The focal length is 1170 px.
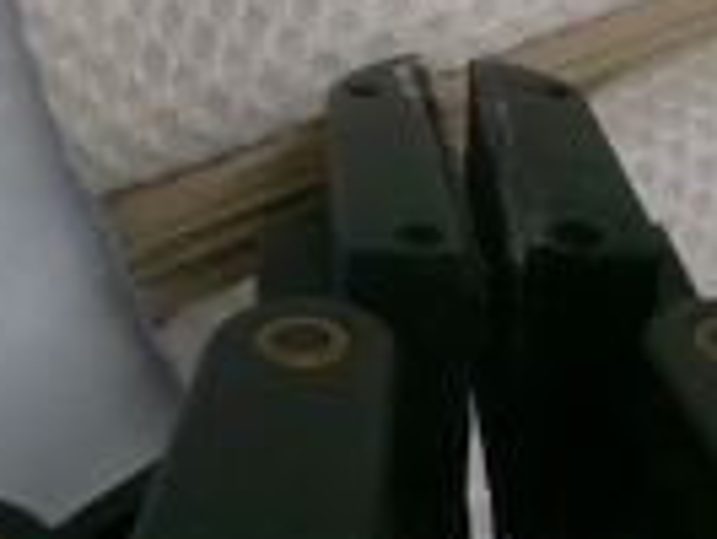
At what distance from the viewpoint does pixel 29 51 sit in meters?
0.115

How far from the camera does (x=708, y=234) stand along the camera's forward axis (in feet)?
0.442

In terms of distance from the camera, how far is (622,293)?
8.0cm

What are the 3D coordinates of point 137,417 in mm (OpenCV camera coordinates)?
(-23, 15, 125)

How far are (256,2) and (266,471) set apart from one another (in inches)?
2.30

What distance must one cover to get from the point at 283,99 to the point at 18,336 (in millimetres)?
38

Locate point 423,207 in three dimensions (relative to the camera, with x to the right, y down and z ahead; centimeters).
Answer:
(0.5, -0.5, 8.7)

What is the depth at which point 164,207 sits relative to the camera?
0.109m

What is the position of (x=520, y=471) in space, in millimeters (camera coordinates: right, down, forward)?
(11, 14, 84)

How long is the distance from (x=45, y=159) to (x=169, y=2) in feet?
0.072

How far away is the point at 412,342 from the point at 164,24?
0.043 m

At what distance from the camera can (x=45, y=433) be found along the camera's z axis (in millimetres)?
124

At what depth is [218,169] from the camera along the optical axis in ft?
0.363

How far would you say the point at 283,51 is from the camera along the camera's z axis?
0.112 meters

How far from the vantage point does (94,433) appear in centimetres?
12.6

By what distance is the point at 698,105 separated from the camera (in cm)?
13.4
